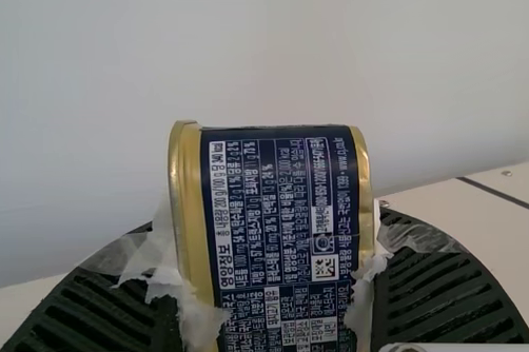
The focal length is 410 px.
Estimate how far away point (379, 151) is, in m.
0.482
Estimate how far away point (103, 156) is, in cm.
31.0
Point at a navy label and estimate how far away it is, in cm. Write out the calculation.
Pixel: (281, 186)
Endpoints: (213, 285), (352, 280)
Apparent size = √((352 − 213)² + (285 − 280)²) = 139 px
Physical size ≈ 3.4 cm
Depth = focal length × physical size ÷ apparent size = 410 × 3.4 ÷ 139 = 10.0 cm
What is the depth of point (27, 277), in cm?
30.3
